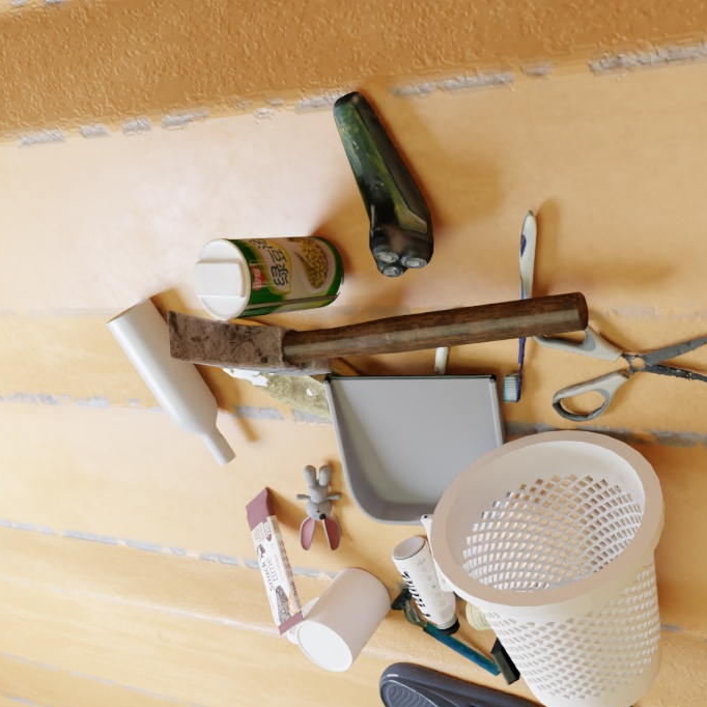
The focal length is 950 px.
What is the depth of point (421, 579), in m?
1.00
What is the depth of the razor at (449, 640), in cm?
107.0
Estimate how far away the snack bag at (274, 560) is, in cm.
107.8
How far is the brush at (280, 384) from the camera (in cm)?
94.3
